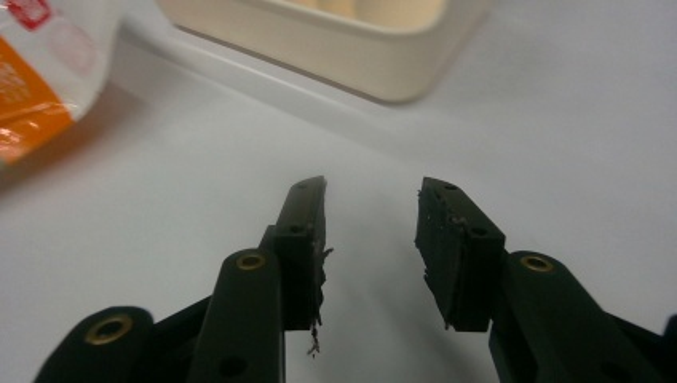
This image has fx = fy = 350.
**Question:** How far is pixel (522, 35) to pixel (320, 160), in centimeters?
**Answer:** Best guess: 16.2 cm.

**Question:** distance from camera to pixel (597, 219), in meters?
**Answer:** 0.151 m from the camera.

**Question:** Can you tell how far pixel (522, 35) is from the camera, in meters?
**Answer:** That's 0.226 m.

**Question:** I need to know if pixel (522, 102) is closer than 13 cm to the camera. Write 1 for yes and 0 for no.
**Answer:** 0

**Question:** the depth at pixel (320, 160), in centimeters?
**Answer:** Approximately 18.3 cm.

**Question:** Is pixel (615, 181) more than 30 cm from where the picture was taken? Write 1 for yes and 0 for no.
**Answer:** 0

